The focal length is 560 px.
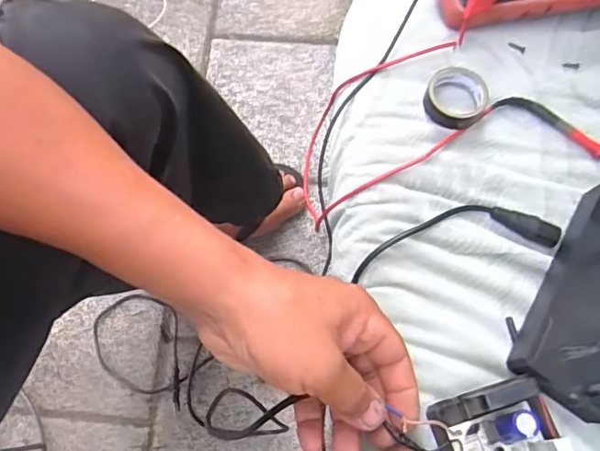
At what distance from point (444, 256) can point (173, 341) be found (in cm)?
48.8

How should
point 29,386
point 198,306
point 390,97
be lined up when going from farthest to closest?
point 29,386 → point 390,97 → point 198,306

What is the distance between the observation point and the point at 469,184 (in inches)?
17.66

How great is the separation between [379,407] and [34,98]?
0.888 ft

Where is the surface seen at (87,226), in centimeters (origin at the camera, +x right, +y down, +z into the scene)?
(-11.5, 0.1, 30.4)

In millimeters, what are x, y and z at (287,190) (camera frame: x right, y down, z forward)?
(-19, -51, 827)

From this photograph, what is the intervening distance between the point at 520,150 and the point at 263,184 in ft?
0.92

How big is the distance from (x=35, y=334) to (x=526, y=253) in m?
0.38

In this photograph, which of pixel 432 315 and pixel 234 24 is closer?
pixel 432 315

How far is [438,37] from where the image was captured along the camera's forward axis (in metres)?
0.49

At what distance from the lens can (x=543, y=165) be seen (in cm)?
47.4

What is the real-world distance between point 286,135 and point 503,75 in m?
0.44

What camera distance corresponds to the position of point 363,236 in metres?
0.44

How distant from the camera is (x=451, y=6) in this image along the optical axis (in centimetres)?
47.6

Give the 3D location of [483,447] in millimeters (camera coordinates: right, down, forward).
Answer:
(123, 149, 376)

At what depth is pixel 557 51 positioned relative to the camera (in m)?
0.50

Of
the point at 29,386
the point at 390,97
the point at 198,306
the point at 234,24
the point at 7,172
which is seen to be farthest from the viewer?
the point at 234,24

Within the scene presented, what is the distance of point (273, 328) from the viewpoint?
314mm

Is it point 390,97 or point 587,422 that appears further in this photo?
point 390,97

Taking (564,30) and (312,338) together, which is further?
(564,30)

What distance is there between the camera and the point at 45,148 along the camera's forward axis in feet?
0.97

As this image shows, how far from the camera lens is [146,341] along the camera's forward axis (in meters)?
0.80

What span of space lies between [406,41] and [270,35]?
0.50 m
